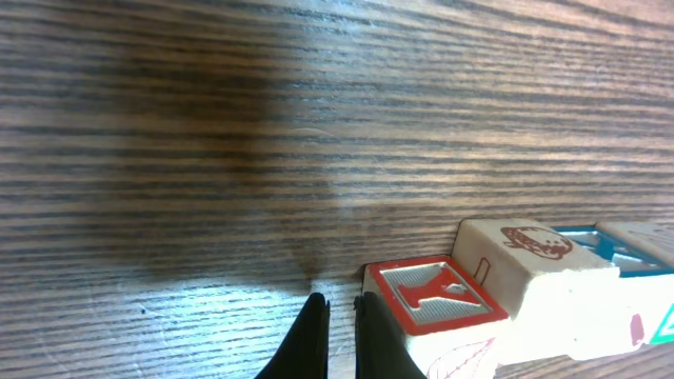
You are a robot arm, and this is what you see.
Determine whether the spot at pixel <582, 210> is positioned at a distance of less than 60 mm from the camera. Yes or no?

no

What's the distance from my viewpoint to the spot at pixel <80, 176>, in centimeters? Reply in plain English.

The distance from the camera to the spot at pixel <80, 176> is 7.4 cm.

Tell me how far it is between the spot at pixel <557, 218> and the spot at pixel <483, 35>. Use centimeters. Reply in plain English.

Measured point to point, the spot at pixel <557, 218> and the spot at pixel <483, 35> are 7.3 cm apart.

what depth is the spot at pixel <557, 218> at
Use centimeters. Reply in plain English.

The distance between the lens and the spot at pixel <557, 218> is 12.1 cm.

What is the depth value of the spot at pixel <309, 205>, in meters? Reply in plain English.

The spot at pixel <309, 205> appears at a camera distance of 0.092 m.

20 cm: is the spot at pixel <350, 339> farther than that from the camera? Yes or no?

no

